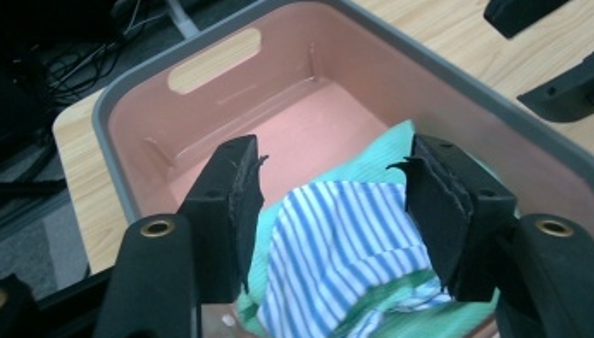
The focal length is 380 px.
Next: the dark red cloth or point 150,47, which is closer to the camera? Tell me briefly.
I can't find the dark red cloth in this picture.
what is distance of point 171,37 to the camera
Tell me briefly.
It's roughly 168.4 cm from the lens.
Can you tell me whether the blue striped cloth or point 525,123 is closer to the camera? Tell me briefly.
Point 525,123, it seems.
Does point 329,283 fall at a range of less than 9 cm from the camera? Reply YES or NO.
NO
